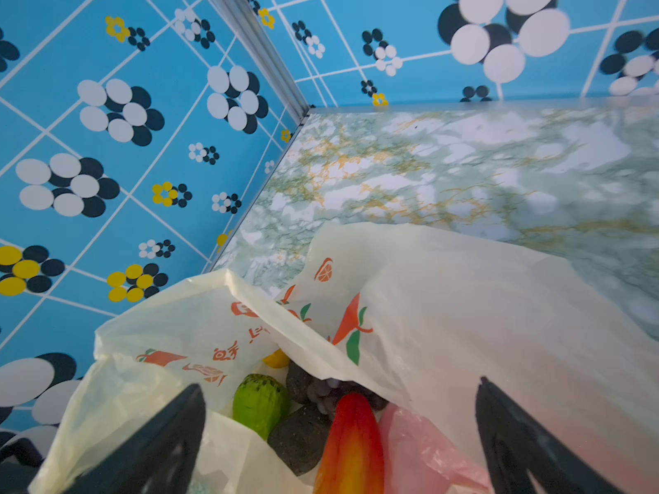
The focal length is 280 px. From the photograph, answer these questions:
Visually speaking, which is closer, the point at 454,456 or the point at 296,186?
the point at 454,456

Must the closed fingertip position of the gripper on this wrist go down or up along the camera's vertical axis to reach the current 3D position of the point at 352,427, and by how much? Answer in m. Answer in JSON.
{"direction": "down", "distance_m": 0.091}

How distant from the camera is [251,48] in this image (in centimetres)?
60.6

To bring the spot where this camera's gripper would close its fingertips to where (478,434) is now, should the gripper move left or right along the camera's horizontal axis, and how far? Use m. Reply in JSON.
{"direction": "right", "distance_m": 0.087}

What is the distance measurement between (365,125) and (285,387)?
461 millimetres

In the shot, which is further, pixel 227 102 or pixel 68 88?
pixel 227 102

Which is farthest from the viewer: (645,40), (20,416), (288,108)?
(288,108)

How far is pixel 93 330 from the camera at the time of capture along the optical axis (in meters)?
0.535

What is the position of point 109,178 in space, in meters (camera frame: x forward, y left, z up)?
(0.494, 0.383, 0.112)

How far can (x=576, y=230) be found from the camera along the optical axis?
0.965ft

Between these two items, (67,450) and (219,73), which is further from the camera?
(219,73)

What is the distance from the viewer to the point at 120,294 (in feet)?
1.809

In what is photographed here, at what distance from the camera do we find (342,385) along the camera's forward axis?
270 mm

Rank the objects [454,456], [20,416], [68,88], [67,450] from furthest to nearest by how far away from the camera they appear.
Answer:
[20,416], [68,88], [454,456], [67,450]

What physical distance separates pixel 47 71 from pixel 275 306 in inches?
20.27

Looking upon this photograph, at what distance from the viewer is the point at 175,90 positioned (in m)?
0.530

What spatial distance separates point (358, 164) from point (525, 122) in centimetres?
25.8

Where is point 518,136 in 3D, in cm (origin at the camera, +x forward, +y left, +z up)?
(37.6, -26.7, 14.6)

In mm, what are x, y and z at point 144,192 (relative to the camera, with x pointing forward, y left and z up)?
(536, 351, 98)

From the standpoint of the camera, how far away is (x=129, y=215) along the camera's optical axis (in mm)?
528

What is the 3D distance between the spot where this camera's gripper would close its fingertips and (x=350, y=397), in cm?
19.0

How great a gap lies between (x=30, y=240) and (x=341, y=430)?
1.771 ft

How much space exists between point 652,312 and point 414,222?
0.244 metres

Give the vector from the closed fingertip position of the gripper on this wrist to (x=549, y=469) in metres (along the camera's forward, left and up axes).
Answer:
(-0.034, -0.047, 0.001)

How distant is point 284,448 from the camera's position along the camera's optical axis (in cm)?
29.0

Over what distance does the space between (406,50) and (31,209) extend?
64.3 cm

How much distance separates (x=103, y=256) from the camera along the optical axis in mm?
518
